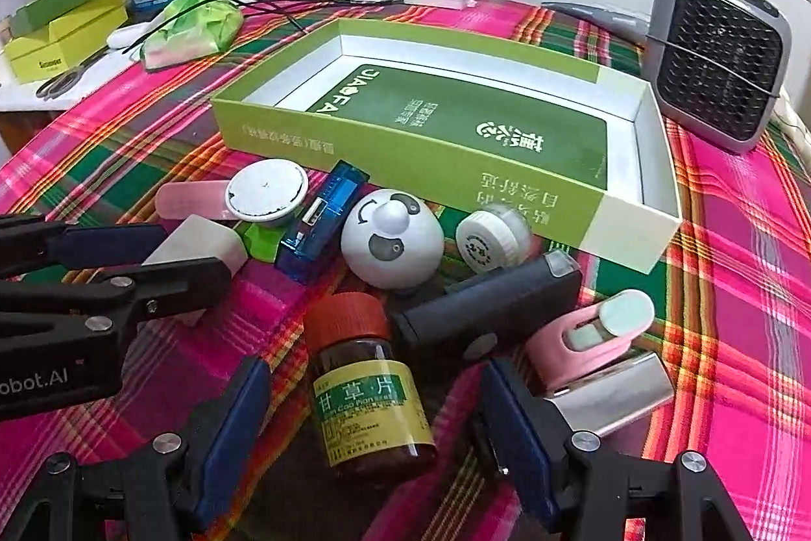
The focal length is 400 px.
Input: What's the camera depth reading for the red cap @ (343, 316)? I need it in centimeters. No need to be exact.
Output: It's about 12 centimetres away.
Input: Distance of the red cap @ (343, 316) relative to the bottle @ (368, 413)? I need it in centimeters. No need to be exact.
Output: Looks like 3 centimetres.
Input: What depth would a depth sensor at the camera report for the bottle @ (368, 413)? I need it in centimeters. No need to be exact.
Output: About 9 centimetres from the camera.
